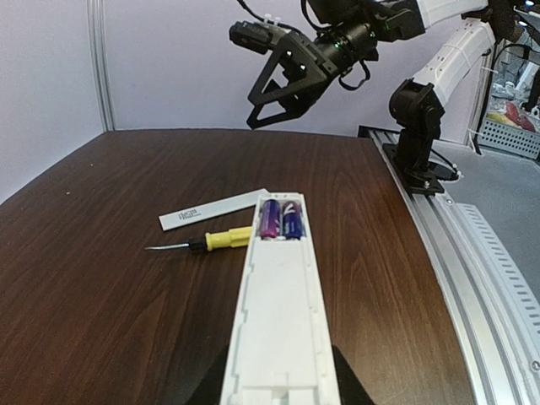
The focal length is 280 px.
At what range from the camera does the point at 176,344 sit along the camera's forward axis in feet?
0.654

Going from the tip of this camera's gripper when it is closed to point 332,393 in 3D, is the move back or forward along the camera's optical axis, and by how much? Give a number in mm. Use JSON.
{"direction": "back", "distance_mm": 32}

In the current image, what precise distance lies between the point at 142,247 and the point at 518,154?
962 millimetres

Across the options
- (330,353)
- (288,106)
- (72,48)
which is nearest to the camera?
(330,353)

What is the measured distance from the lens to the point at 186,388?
0.169 metres

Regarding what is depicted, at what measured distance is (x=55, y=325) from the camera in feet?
0.639

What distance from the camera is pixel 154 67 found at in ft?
2.099

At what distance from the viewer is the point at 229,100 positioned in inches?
26.38

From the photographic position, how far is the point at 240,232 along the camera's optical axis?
11.67 inches

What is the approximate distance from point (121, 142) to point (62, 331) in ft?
1.694

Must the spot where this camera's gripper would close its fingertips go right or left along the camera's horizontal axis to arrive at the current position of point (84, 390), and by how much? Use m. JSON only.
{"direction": "left", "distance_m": 0.148}

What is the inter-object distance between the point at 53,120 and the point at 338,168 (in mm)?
663

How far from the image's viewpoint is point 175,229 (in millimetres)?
323

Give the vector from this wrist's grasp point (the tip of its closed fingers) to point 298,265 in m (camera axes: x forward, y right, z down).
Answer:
(0.020, 0.007, -0.031)

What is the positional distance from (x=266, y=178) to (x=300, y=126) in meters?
0.310

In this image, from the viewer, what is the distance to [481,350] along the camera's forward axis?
0.185 meters

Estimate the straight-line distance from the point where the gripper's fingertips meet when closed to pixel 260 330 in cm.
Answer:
2.1

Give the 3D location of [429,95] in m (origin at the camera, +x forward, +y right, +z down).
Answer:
(0.371, 0.235, -0.177)

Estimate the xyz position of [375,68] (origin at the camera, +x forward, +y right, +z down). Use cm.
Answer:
(58.7, 23.0, -33.5)

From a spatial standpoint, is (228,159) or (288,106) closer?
(288,106)

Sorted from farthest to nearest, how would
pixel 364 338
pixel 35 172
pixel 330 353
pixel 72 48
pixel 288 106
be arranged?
pixel 72 48
pixel 35 172
pixel 288 106
pixel 364 338
pixel 330 353

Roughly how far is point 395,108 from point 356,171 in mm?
127

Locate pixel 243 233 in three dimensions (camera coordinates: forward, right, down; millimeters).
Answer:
(297, -36, 24)

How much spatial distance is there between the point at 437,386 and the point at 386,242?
0.581 ft

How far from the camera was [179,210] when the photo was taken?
0.358m

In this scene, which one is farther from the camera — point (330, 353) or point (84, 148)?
point (84, 148)

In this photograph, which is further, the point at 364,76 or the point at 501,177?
the point at 364,76
